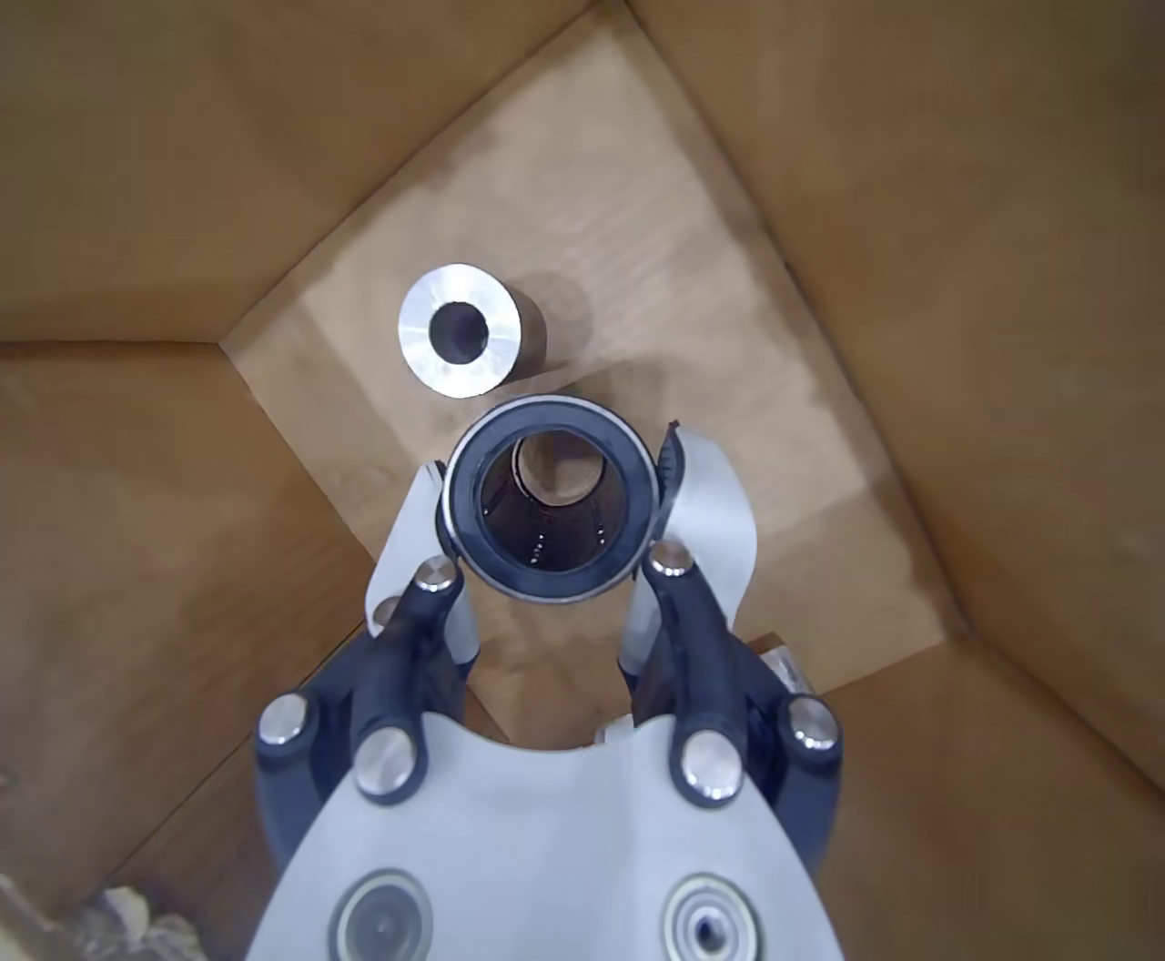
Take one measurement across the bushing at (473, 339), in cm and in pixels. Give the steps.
Physical size ≈ 3.7 cm
Edge pixels: (445, 266), (493, 388)
Size in the image = √((493 - 445)² + (388 - 266)²) = 131 px
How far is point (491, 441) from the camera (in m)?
0.099
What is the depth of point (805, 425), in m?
0.163
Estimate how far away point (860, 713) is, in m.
0.164
